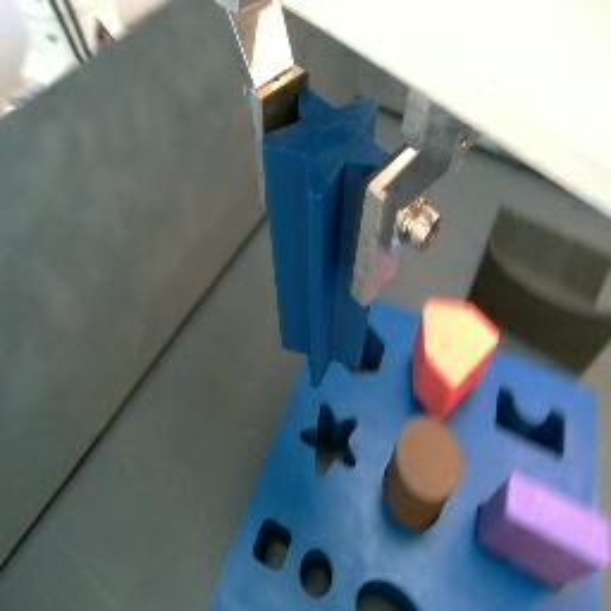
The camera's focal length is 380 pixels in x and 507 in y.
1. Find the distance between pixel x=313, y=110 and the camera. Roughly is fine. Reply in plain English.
Pixel x=313, y=110 lies at roughly 6 in from the camera.
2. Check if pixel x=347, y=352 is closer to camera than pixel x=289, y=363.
yes
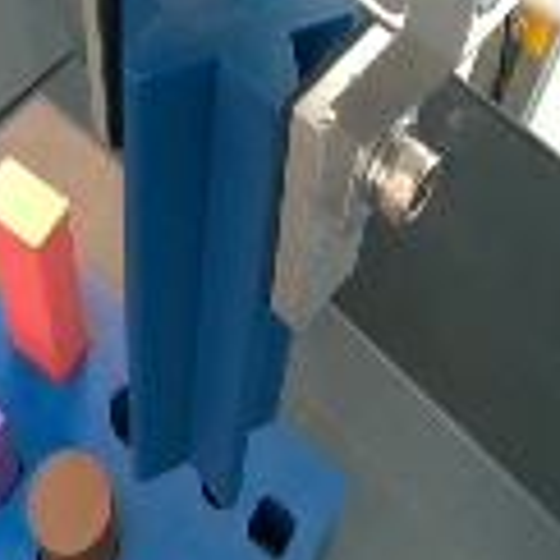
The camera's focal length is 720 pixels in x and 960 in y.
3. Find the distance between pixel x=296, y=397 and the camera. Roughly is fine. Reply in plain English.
Pixel x=296, y=397 lies at roughly 19 in from the camera.
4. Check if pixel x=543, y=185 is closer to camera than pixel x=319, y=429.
yes
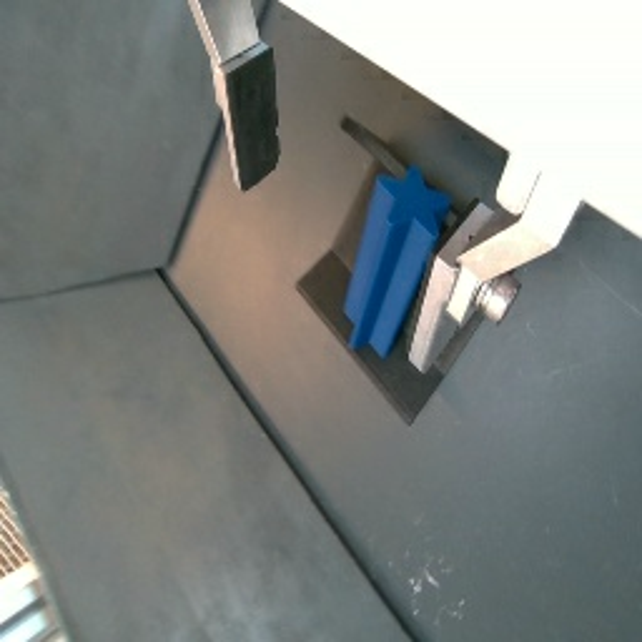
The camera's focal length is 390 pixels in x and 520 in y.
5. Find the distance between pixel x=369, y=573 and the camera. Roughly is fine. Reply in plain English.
Pixel x=369, y=573 lies at roughly 14 in from the camera.
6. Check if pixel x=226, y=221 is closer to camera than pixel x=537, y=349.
no
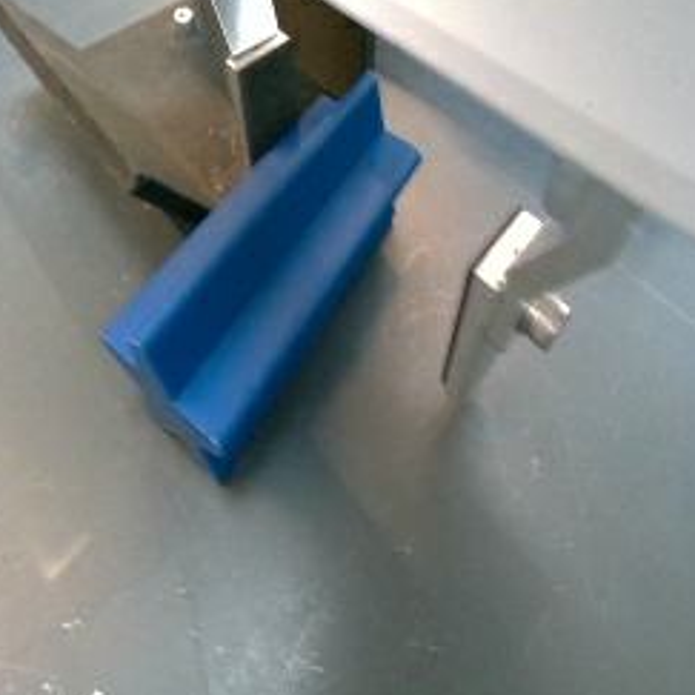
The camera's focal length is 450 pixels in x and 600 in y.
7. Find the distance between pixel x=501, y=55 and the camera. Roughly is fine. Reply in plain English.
Pixel x=501, y=55 lies at roughly 3 in from the camera.
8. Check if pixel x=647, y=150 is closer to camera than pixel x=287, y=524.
yes
